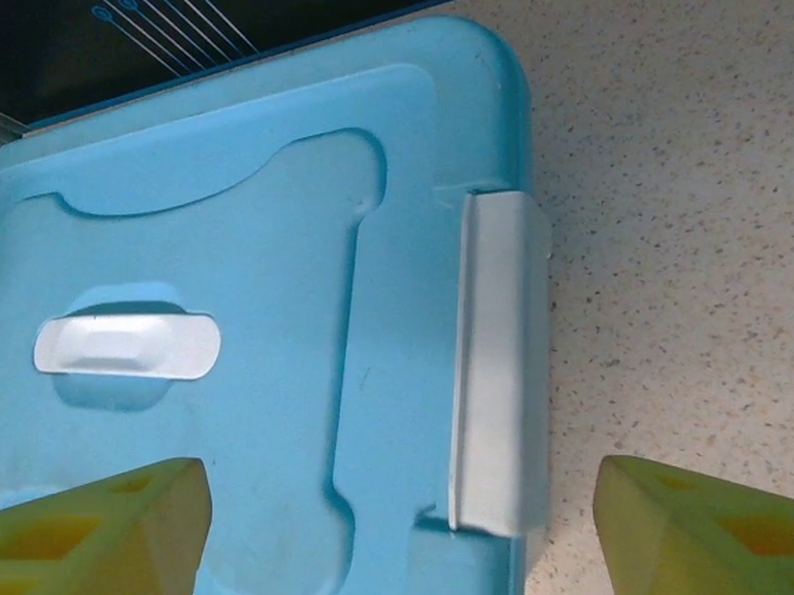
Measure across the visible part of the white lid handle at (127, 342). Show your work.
True size: about 2.6 cm
Endpoints: (127, 314), (127, 376)
Size in the image = 376 - 314 = 62 px
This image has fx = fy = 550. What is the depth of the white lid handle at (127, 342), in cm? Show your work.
Depth = focal length * true size / size in the image = 550 * 2.6 / 62 = 23.1 cm
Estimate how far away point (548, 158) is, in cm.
35.0
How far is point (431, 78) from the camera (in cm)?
18.1
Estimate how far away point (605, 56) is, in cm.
35.1
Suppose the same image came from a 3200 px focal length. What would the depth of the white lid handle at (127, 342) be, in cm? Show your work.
Depth = focal length * true size / size in the image = 3200 * 2.6 / 62 = 134.2 cm
